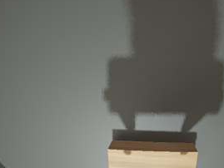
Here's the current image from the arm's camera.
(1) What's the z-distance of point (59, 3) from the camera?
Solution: 23.2 cm
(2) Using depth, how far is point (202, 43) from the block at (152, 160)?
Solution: 14.9 cm
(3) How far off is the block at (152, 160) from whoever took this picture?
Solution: 19.3 cm
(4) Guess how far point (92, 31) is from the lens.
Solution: 22.6 cm
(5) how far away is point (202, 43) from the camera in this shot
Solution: 20.0 cm
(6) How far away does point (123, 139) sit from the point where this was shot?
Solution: 22.7 cm
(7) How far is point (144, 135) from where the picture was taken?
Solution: 22.1 cm
